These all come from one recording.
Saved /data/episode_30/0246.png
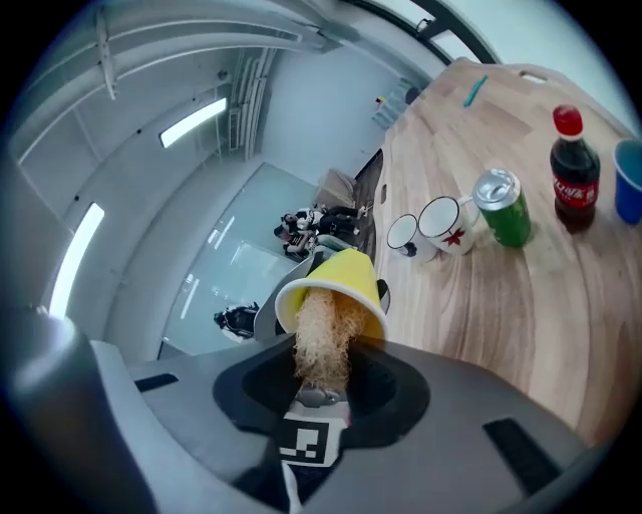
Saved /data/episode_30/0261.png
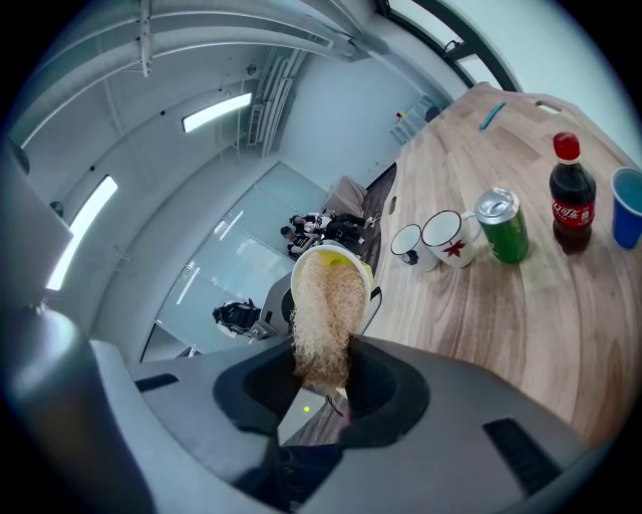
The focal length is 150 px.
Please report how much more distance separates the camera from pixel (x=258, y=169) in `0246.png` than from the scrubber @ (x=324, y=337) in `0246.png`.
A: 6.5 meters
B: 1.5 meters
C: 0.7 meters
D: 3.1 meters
D

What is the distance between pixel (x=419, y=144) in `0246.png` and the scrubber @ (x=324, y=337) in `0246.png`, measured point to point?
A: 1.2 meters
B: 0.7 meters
B

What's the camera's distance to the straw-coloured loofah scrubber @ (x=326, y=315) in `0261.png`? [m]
0.1 meters

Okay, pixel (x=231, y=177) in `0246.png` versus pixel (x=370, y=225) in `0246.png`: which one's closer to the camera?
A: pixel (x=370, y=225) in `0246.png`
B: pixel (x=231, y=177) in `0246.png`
A

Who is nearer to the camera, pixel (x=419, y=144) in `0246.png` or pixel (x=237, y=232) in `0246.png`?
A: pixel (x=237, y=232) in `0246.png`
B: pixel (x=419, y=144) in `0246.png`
B

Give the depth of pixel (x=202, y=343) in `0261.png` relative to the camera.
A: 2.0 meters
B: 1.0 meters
A

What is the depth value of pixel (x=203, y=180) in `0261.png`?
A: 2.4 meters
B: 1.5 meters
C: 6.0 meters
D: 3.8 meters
A

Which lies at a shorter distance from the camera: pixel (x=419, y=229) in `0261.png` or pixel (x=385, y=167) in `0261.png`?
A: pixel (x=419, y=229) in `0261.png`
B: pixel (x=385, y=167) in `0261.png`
A

